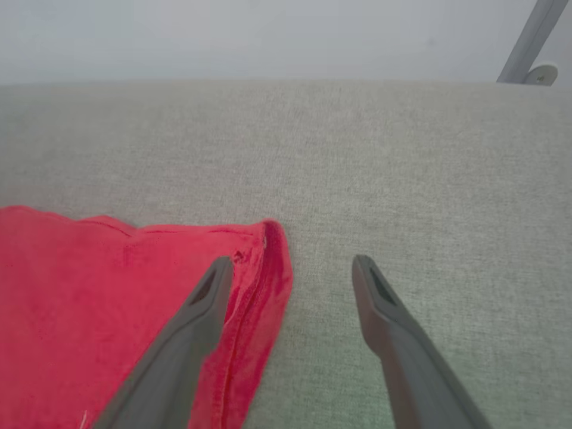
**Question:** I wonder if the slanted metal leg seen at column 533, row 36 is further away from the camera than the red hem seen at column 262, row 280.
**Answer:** yes

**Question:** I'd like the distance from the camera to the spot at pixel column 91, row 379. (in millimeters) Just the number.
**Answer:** 142

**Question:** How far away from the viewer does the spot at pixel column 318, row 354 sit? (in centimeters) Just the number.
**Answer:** 14.4

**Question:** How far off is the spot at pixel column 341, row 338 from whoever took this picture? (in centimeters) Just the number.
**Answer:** 14.6

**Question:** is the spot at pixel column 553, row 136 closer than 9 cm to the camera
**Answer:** no

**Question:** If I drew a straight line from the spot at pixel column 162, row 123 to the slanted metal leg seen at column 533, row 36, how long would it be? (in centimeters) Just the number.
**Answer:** 52.1

